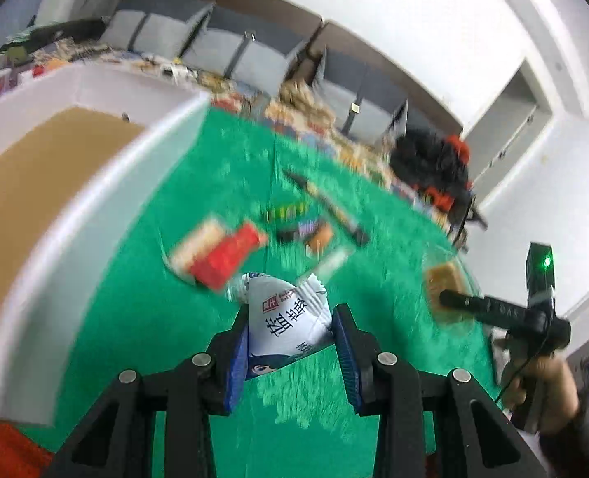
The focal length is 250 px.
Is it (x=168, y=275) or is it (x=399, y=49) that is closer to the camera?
(x=168, y=275)

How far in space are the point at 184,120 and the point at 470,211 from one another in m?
1.684

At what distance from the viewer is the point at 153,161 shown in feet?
0.824

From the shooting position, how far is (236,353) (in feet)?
0.258

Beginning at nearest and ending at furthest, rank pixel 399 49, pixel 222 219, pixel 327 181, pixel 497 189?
1. pixel 222 219
2. pixel 327 181
3. pixel 399 49
4. pixel 497 189

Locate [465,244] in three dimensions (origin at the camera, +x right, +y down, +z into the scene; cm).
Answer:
(112.8, 3.0, 140.2)

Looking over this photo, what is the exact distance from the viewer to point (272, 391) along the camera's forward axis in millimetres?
213

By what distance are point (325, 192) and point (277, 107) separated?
2.714 feet

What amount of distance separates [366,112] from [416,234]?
38.03 inches

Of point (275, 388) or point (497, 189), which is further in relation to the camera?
point (497, 189)

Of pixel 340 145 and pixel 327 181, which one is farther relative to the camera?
pixel 340 145

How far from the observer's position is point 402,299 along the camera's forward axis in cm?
42.2

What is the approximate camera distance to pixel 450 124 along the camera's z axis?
4.946 feet

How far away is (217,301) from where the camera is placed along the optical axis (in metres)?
0.252

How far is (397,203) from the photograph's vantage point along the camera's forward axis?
29.77 inches

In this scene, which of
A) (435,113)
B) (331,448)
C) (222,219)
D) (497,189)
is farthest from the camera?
(497,189)

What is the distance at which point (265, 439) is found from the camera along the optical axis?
0.574 ft

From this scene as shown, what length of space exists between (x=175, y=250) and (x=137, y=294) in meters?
0.063

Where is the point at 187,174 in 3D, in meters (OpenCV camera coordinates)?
(-0.165, -0.100, 0.361)

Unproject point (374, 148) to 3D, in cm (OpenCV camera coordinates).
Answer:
(48.9, -55.7, 143.0)

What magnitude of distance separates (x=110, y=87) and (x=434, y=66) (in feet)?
6.164

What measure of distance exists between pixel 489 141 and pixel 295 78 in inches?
84.61

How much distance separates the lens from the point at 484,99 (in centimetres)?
139.9
